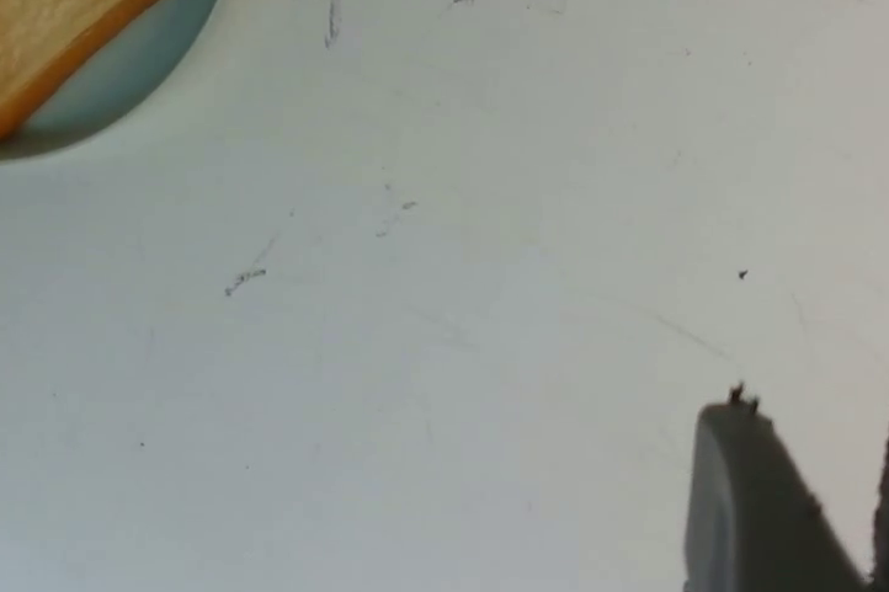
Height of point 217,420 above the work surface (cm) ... 0.0
